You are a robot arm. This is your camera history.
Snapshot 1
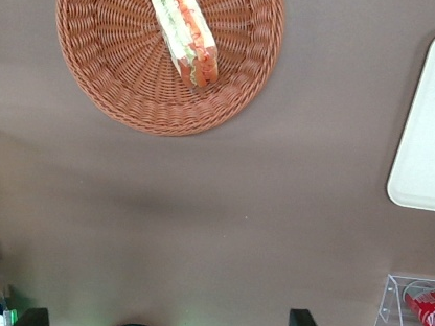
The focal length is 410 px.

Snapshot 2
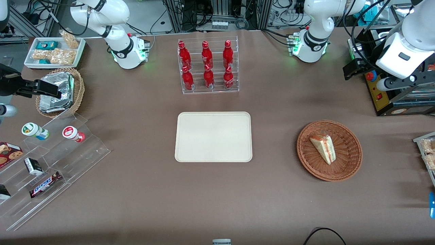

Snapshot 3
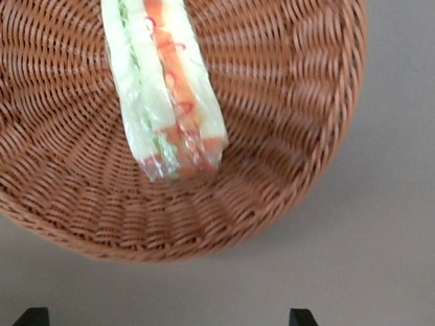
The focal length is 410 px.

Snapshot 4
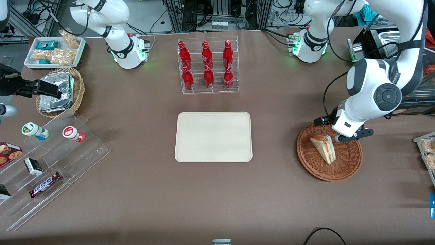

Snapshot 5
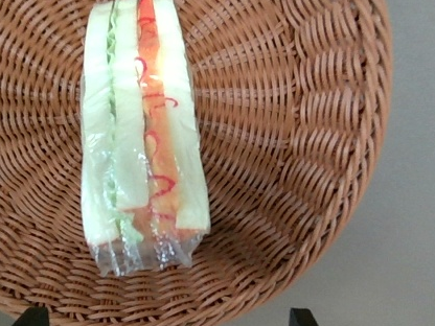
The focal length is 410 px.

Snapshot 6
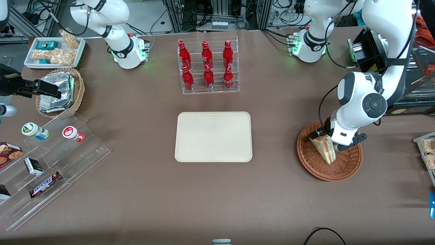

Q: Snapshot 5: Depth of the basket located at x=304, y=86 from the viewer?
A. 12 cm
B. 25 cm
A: B.
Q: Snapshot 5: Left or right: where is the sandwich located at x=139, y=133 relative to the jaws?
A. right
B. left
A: B.
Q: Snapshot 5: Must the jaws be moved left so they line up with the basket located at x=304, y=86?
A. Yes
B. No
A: B.
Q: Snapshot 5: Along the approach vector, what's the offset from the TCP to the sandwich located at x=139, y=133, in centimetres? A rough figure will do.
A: 2 cm
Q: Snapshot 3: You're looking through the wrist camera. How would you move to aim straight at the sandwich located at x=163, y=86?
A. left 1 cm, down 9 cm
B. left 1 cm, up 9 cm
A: B.
